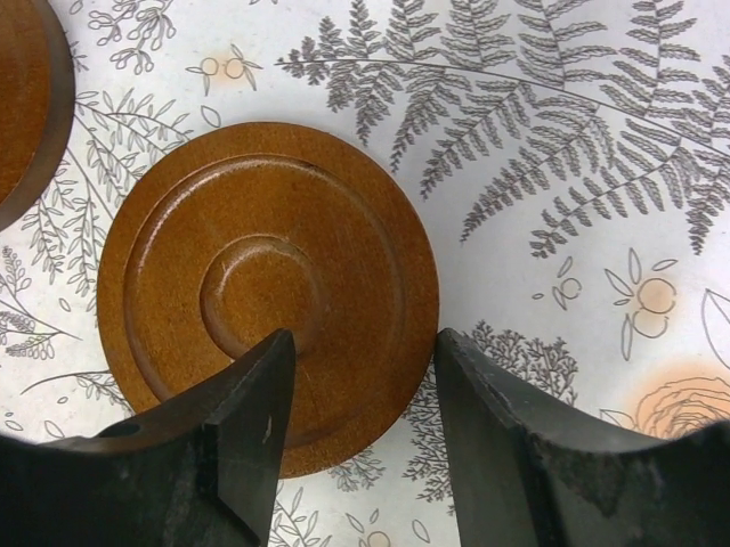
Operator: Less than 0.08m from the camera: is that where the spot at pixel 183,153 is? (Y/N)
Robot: N
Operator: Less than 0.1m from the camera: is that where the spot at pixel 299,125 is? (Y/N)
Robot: N
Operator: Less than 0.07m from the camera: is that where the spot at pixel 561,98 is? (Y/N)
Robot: N
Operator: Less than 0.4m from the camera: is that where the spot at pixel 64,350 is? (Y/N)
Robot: Y
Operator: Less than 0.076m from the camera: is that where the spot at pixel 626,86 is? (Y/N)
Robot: N
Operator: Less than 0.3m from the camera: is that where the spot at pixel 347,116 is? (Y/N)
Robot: Y
